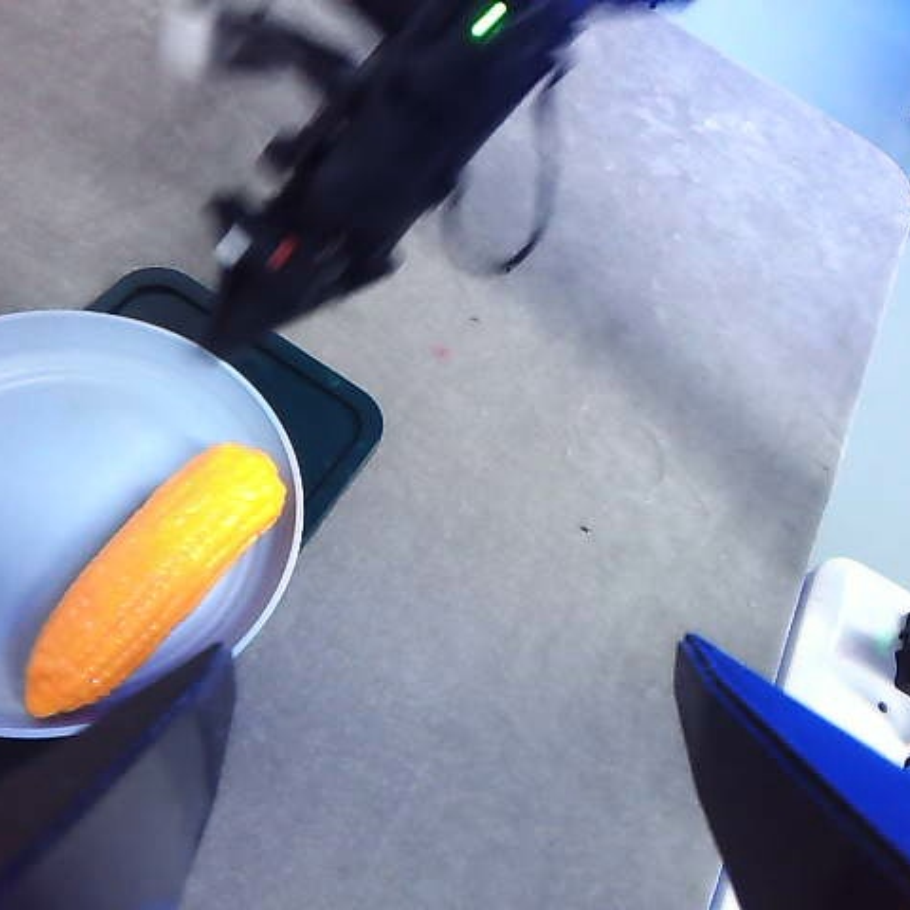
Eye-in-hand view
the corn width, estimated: 46 mm
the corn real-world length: 142 mm
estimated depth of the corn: 361 mm
